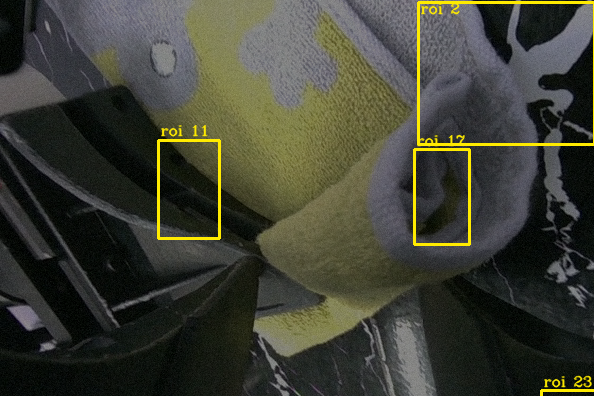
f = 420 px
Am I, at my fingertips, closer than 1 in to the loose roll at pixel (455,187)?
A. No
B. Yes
A
